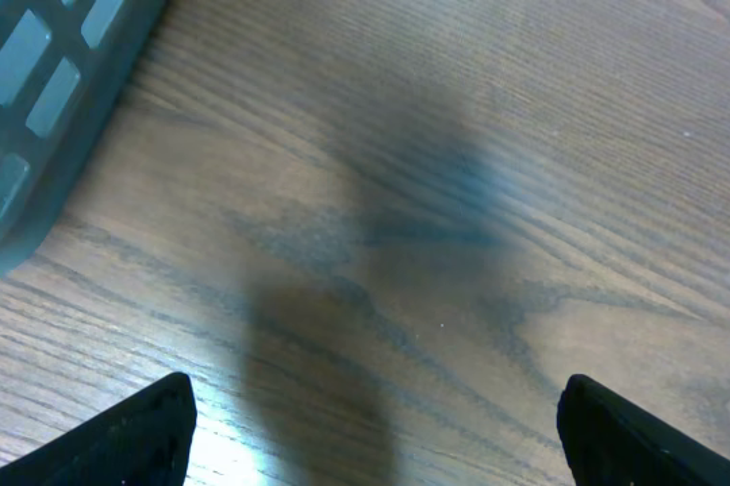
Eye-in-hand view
Prompt: how much sideways and how much vertical for the gripper to target the grey plastic basket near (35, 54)
Report lengths in m.
Response: 0.102 left, 0.066 up

Prompt: How far ahead of your fingertips is the grey plastic basket, counting only the way the gripper faces? Report lengths in m.
Response: 0.073

